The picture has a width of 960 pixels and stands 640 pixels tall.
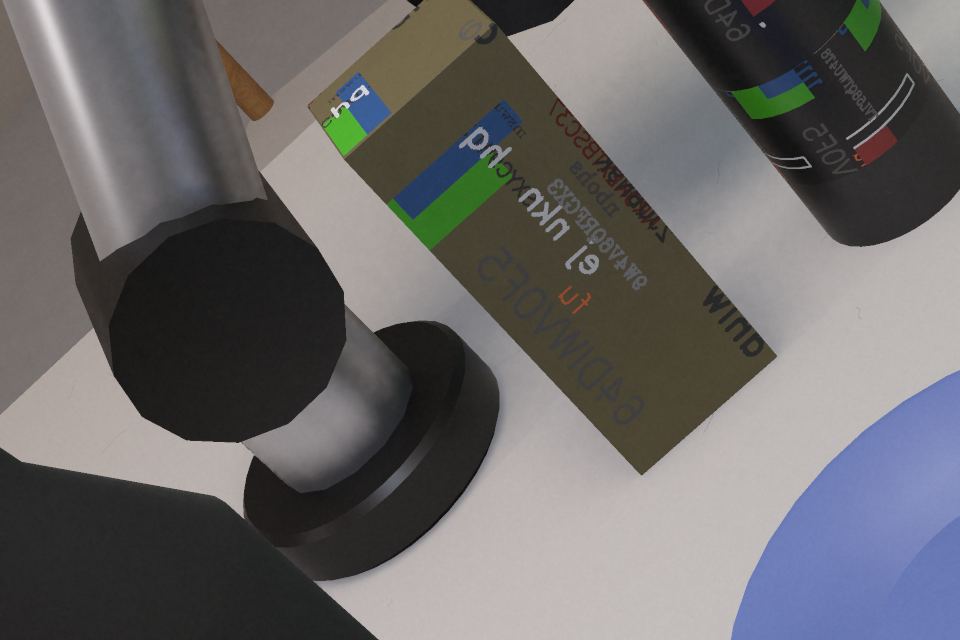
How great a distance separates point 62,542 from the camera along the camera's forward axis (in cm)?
53.2

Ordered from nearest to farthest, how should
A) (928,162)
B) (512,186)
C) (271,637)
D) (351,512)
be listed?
(271,637), (512,186), (928,162), (351,512)

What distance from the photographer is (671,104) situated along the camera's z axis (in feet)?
3.48

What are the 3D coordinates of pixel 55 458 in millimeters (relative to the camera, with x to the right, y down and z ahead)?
(-262, 86, 1254)

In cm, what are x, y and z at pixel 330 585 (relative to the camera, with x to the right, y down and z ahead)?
(-7.1, 12.6, 96.0)

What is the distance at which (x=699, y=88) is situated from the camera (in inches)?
41.52

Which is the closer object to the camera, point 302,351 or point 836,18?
point 836,18

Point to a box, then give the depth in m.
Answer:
[540,227], 0.802 m

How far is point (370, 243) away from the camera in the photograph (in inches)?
46.34

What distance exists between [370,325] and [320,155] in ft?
0.76

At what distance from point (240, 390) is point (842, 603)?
297mm

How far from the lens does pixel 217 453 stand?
1123mm

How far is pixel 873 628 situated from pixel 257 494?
1.218 feet

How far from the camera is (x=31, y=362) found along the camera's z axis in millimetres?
3155

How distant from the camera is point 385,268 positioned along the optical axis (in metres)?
1.14

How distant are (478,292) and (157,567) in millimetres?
291

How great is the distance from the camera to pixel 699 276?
0.83 metres
